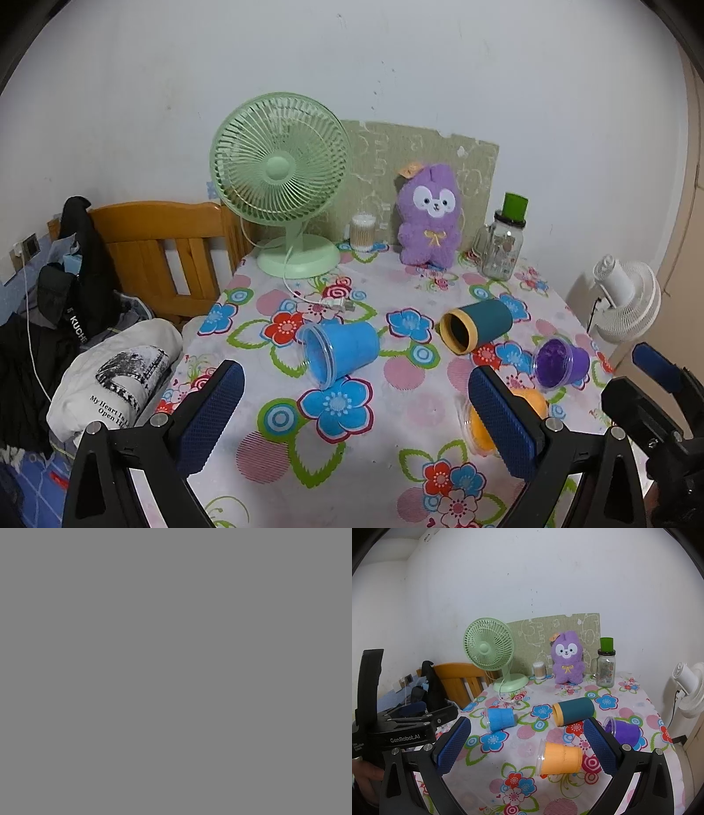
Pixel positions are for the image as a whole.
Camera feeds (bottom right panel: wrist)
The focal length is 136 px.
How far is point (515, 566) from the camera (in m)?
0.48
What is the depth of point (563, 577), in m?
0.46
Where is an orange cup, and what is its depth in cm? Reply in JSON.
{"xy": [560, 757], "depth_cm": 19.8}
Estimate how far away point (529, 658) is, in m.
0.68
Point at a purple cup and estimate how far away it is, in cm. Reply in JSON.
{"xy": [623, 730], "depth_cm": 20.4}
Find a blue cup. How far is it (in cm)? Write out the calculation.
Position in the image: (499, 719)
Edge pixels: (499, 707), (504, 729)
Size in pixels = sqrt((504 - 499)^2 + (729 - 707)^2) = 23 px
Actual size ≈ 6.1 cm
Distance = focal length * actual size / size in pixels = 136 * 6.1 / 23 = 36.1 cm
